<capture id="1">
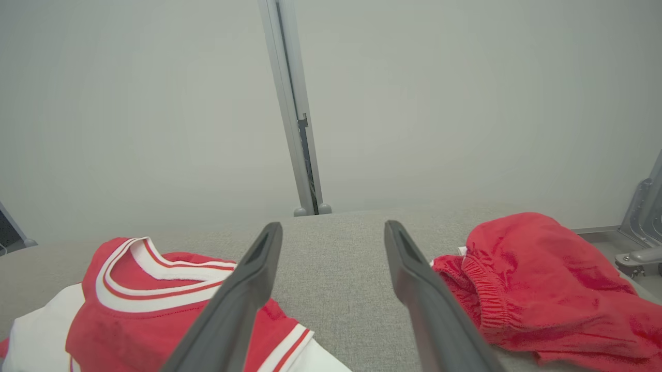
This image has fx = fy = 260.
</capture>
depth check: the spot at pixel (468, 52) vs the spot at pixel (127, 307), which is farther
spot at pixel (468, 52)

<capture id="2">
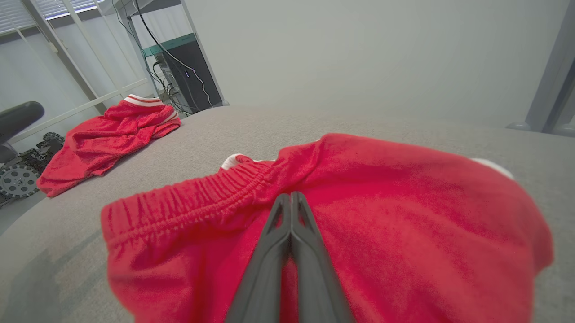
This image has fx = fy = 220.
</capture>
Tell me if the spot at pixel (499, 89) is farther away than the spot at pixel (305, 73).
No.

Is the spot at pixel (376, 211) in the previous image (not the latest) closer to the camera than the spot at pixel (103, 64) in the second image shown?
Yes.

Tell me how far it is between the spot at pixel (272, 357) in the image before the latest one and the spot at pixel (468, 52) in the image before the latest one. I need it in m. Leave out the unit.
0.709

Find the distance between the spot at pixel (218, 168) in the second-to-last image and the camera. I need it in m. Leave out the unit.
0.711

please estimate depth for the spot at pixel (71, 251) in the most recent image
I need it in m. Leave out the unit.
0.208

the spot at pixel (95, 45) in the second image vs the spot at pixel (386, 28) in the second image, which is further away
spot at pixel (95, 45) in the second image

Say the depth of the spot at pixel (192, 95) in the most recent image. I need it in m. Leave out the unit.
1.648

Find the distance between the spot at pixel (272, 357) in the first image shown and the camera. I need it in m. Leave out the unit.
0.168

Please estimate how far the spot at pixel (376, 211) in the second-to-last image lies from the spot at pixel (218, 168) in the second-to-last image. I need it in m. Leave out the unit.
0.490

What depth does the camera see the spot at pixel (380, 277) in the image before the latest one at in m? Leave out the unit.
0.280

